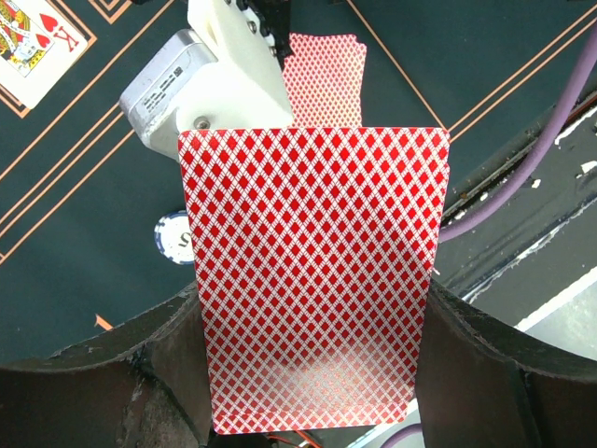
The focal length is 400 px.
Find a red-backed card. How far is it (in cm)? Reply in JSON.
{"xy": [315, 201], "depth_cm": 9.9}
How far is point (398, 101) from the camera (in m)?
0.291
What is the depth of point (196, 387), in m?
0.100
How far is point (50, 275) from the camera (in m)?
0.313
